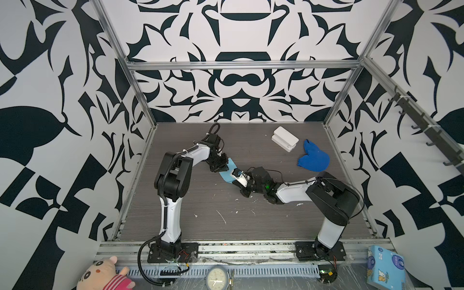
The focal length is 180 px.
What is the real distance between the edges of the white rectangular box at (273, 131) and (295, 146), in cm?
15.8
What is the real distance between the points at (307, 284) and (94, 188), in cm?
91.8
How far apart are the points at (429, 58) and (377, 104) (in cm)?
24.7
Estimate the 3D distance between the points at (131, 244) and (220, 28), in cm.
103.4
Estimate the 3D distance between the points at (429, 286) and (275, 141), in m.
0.816
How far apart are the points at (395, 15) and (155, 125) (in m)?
1.378
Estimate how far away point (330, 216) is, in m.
0.498
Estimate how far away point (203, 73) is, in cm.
101.0
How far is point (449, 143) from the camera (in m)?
0.555
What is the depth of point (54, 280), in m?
0.570
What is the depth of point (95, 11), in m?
0.755
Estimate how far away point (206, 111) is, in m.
1.228
